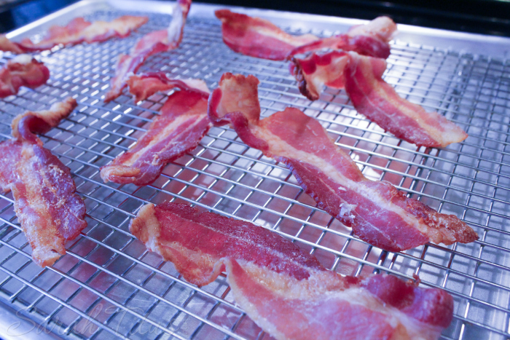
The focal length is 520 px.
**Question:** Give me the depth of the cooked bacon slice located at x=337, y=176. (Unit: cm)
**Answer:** It's 26 centimetres away.

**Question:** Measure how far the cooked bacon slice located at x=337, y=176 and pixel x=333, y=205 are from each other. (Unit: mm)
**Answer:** Looks like 19 millimetres.

